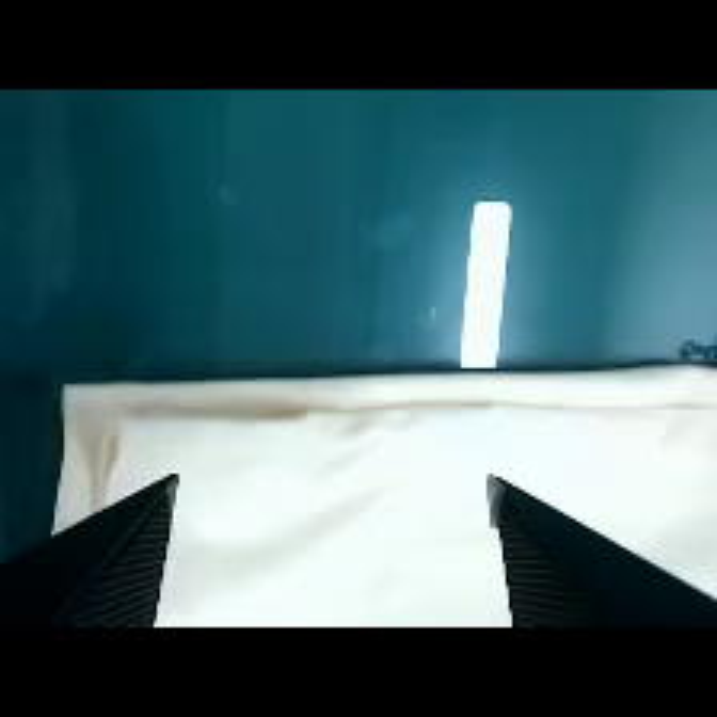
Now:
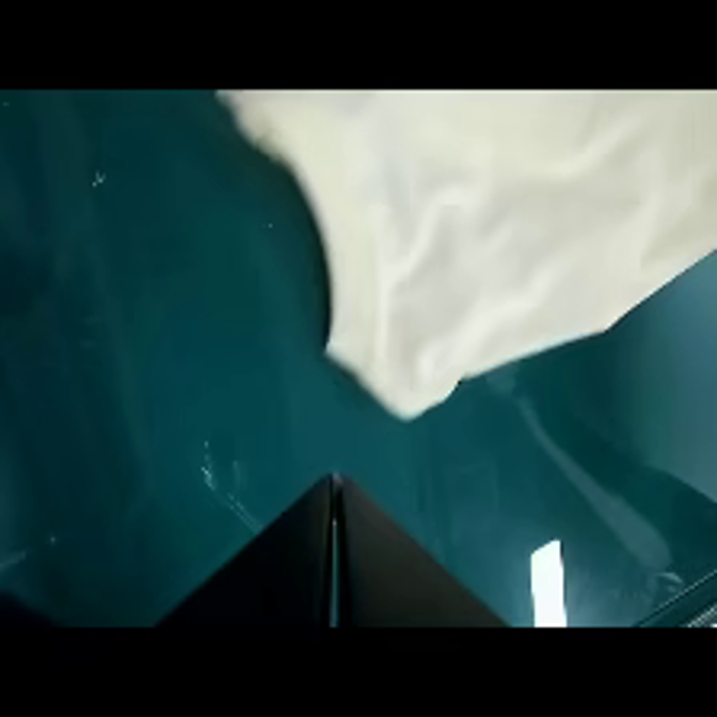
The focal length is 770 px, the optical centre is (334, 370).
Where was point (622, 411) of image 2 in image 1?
out of view
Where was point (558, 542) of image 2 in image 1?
out of view
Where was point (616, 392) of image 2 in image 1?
out of view
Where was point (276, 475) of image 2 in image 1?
out of view
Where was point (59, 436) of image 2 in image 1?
out of view
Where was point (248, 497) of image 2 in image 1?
out of view
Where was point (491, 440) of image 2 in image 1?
out of view
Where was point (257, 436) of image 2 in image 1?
out of view
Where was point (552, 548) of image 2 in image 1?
out of view
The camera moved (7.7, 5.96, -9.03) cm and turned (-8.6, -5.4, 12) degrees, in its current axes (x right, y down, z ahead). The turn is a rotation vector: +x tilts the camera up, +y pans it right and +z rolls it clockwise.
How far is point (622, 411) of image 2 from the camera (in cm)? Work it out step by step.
Match in image 1: out of view, so can't triangulate
Estimated depth: about 53.7 cm
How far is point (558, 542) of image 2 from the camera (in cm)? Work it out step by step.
Match in image 1: out of view, so can't triangulate
Estimated depth: about 53.9 cm
